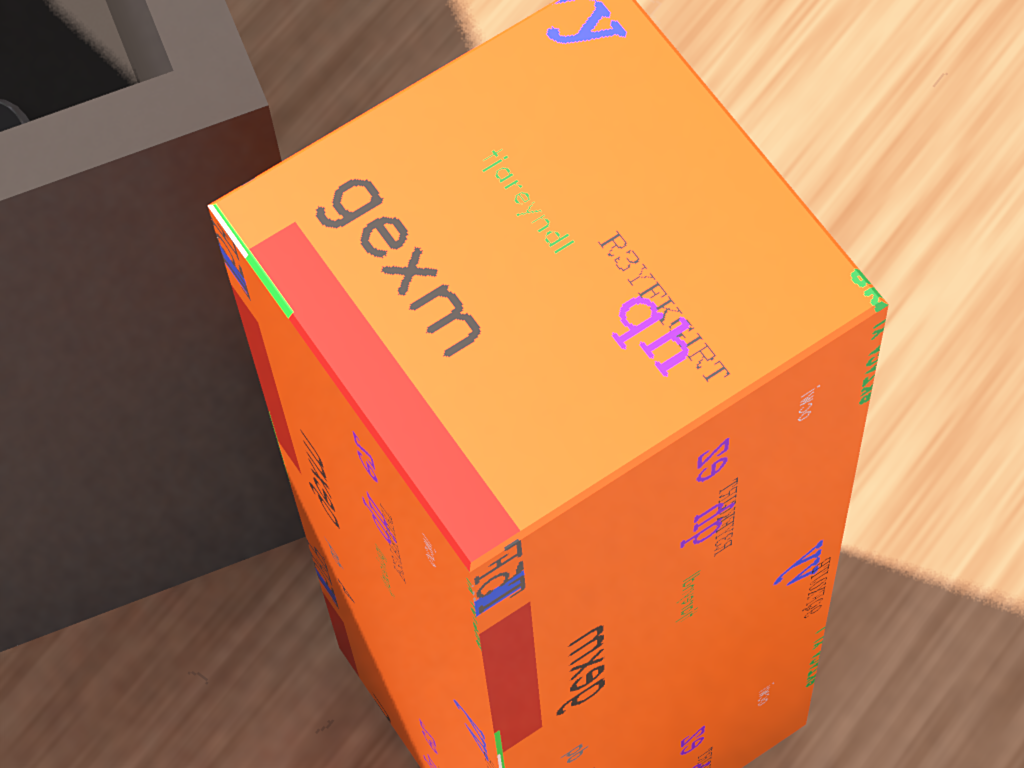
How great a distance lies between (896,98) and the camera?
24.01 inches

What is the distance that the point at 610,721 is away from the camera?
45.8 cm

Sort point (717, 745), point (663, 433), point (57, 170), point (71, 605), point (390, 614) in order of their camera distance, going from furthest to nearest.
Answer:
1. point (71, 605)
2. point (717, 745)
3. point (390, 614)
4. point (57, 170)
5. point (663, 433)

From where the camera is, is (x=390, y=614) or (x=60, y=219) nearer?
(x=60, y=219)

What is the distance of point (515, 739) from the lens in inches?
17.03

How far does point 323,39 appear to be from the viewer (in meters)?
0.623

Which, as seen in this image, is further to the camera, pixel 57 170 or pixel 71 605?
pixel 71 605

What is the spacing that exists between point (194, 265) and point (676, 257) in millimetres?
108

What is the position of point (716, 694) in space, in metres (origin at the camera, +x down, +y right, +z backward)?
(0.057, 0.037, -0.485)

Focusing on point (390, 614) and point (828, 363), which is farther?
point (390, 614)

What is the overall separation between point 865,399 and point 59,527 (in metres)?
0.188

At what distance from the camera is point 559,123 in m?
0.386

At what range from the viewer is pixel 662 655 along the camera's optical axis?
444 millimetres

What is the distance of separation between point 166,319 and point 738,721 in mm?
137

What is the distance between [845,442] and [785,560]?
0.038 meters

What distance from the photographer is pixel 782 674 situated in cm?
50.2

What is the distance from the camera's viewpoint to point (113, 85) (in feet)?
2.021

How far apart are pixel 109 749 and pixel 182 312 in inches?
4.98

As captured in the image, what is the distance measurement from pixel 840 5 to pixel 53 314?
0.244 metres

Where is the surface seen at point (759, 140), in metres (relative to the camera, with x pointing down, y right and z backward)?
(-0.056, 0.057, -0.607)

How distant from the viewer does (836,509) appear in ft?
1.434

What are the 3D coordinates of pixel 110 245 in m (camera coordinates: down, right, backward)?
(-0.023, -0.066, -0.436)

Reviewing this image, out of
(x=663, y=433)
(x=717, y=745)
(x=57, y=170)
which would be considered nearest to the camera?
(x=663, y=433)
